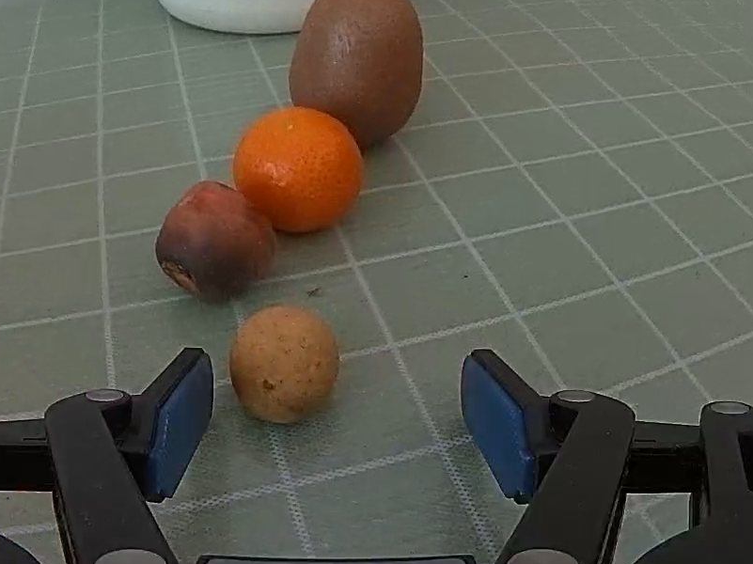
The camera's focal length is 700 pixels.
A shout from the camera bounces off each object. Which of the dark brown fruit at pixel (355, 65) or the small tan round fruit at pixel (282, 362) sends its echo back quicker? The small tan round fruit
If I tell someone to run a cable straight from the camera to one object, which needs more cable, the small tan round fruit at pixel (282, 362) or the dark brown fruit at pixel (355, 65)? The dark brown fruit
